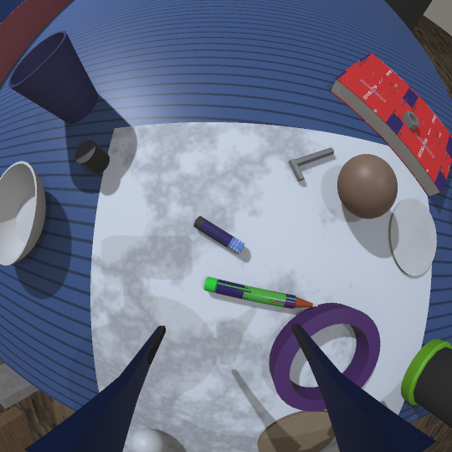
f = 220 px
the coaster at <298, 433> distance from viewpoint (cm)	14
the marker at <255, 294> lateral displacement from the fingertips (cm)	2 right
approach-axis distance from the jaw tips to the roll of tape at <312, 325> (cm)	3
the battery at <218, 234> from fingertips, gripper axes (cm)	1 left, 5 up, 6 forward
